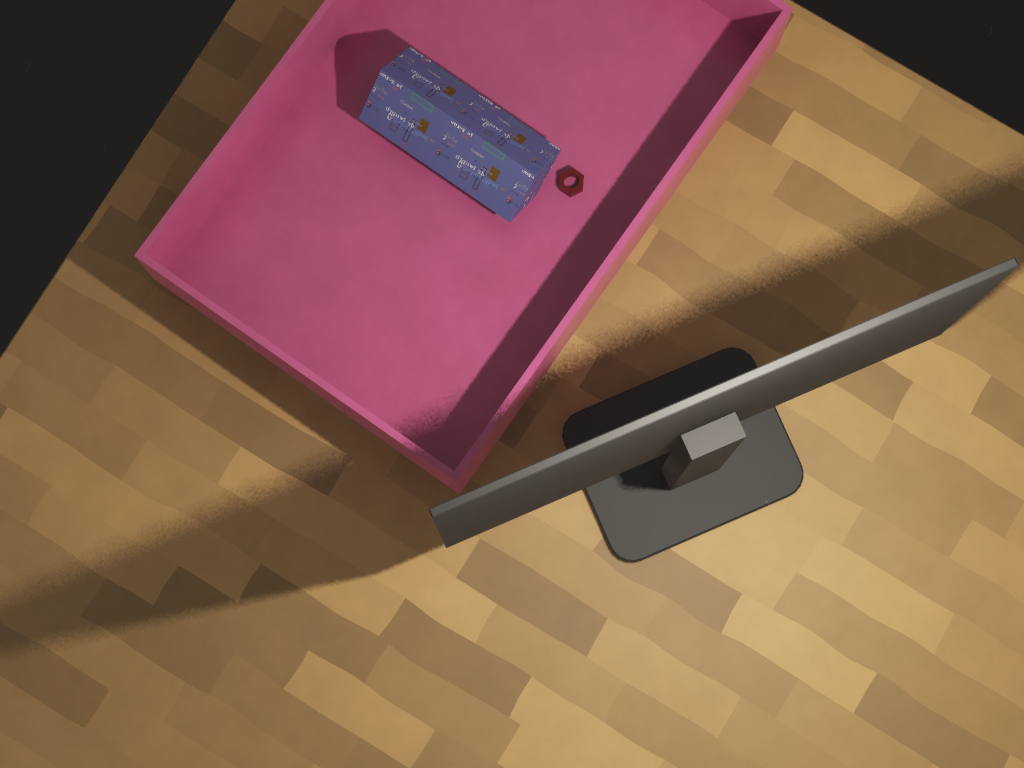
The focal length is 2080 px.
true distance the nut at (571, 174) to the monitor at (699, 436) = 0.43 meters
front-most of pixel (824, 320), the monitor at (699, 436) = the monitor at (699, 436)
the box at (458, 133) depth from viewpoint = 2.16 meters
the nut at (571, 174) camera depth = 2.23 meters
